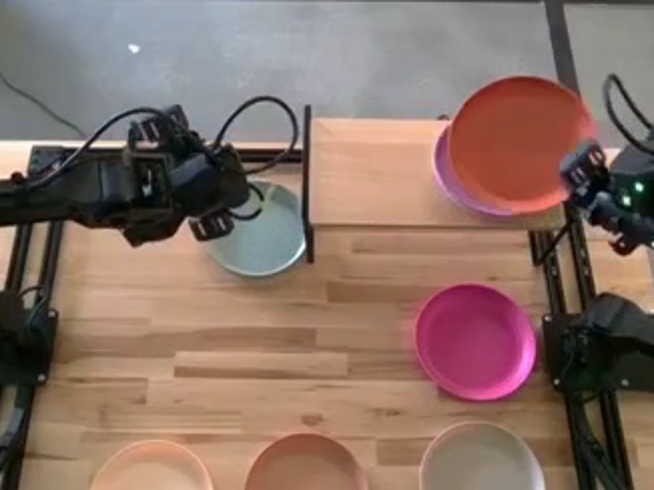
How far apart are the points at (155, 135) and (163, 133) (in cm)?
1.1
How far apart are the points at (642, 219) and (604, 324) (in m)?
0.225
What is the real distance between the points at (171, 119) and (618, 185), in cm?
55.1
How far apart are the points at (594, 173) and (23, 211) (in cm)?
65.9
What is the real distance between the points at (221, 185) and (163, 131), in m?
0.152
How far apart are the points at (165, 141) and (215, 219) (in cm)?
12.0
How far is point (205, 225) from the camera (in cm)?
84.8
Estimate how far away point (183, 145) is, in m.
0.812
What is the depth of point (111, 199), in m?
0.658
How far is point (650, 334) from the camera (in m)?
0.873
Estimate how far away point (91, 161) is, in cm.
67.8
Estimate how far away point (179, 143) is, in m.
0.813
